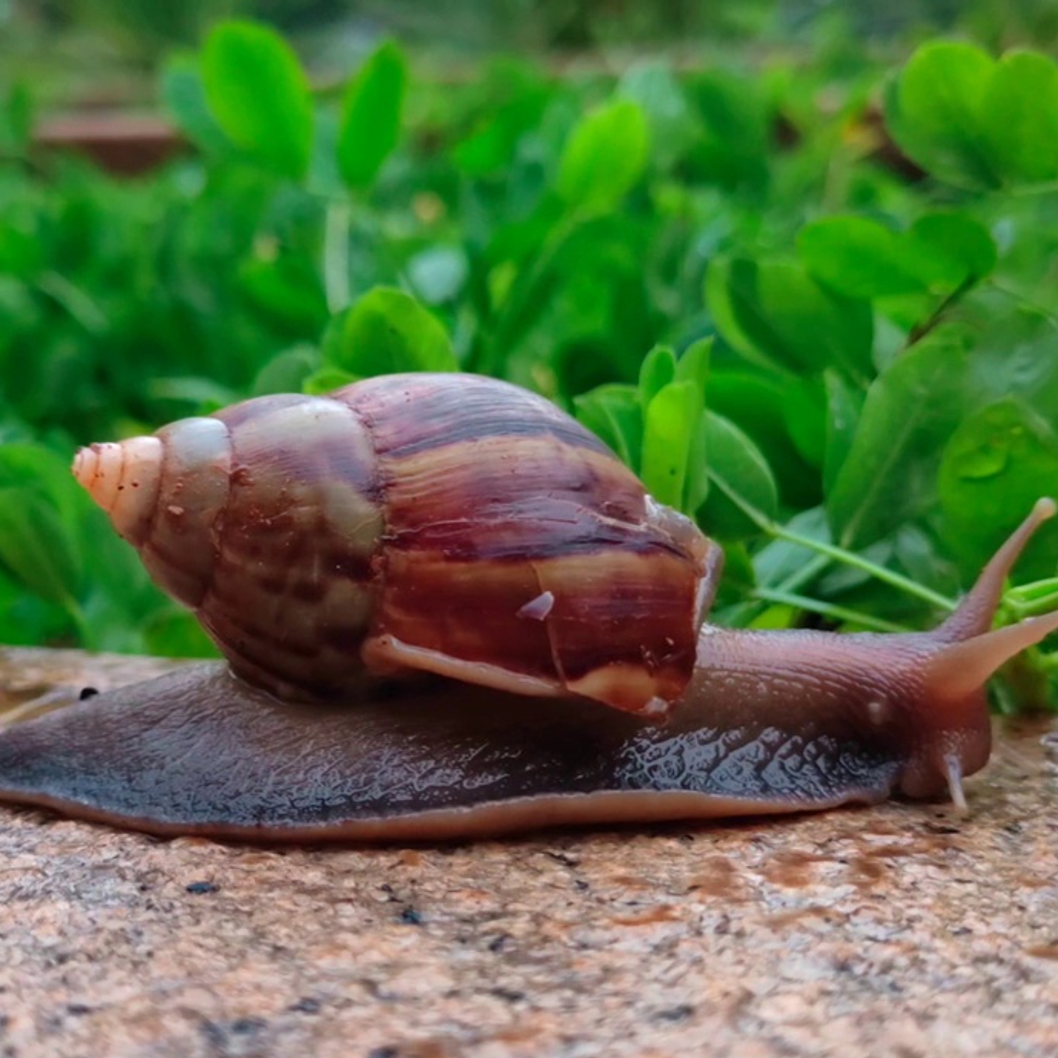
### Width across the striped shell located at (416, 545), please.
It measures about 32 millimeters.

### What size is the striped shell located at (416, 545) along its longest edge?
About 65 millimeters, I think.

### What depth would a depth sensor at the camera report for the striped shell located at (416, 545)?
The depth is 212 millimeters.

